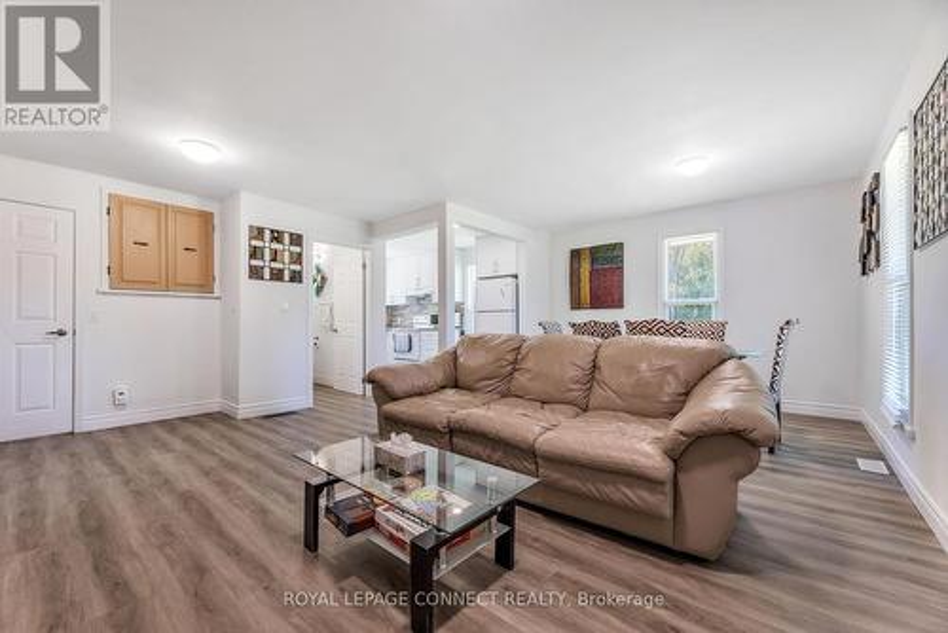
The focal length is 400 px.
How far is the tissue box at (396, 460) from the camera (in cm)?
182.3
